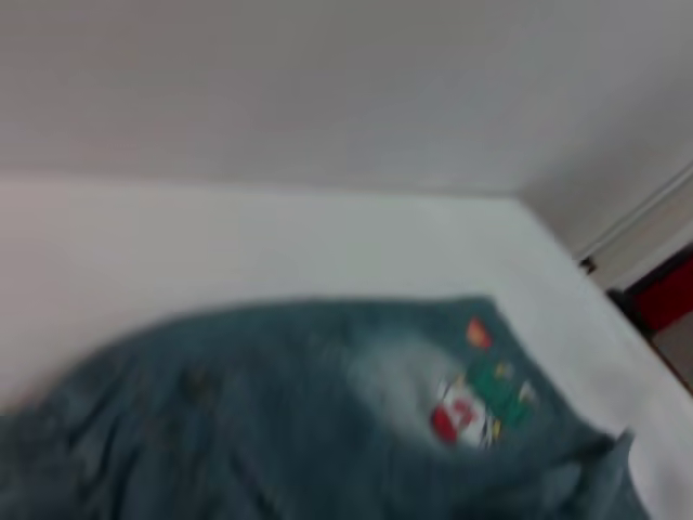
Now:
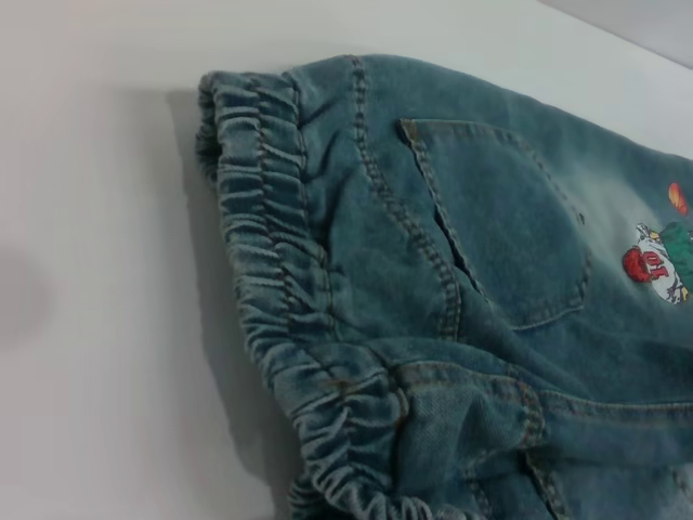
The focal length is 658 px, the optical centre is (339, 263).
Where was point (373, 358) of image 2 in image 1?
out of view
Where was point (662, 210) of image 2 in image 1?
[465, 352]
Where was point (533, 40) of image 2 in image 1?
[316, 233]
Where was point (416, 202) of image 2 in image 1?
[210, 454]
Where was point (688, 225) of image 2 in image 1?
[492, 357]
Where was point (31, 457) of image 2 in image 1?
out of view
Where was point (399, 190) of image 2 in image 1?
[190, 449]
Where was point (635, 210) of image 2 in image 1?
[437, 364]
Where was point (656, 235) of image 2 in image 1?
[462, 380]
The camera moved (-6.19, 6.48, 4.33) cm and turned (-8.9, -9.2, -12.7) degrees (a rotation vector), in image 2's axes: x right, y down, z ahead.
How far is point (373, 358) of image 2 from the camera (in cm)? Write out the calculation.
In image 1: out of view, so can't triangulate
Estimated depth ≈ 24.1 cm
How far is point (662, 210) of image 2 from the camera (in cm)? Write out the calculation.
In image 1: (465, 352)
Lens distortion: small
Corrected for the turn = (465, 352) rotated by (8.9, 9.2, 12.7) degrees = (564, 290)
Parallax in x = 564 - 662 = -98 px
Pixels from centre = 564 - 339 = 225 px
Depth = (focal length · move right - pixels from centre · move ahead) / parallax = (658 · (-6.19) - 225 · 4.33) / (-98) = (-4073.02 - 974.25) / (-98) = -5047.27 / (-98) = 51.5 cm
